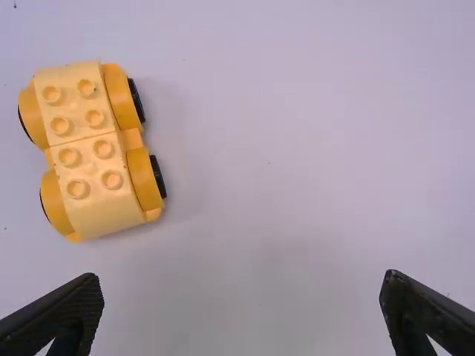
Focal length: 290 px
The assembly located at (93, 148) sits 96 mm from the gripper's fingertips.
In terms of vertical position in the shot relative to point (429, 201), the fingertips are further down.
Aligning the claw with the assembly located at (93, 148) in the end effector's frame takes 70 mm to the left and 27 mm up.
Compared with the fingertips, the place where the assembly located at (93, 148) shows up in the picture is higher.
